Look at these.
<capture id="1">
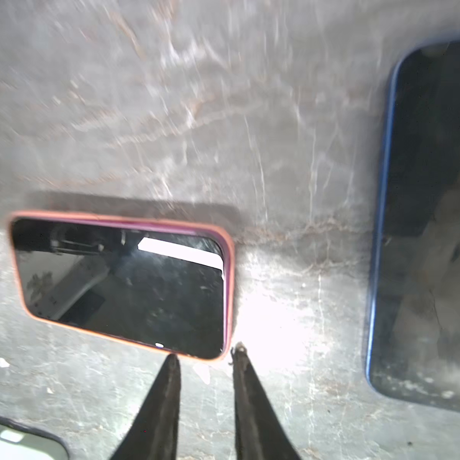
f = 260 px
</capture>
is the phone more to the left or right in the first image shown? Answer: left
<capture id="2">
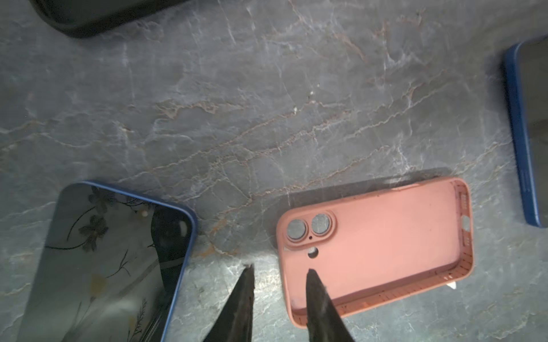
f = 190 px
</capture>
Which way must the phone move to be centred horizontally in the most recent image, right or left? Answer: right
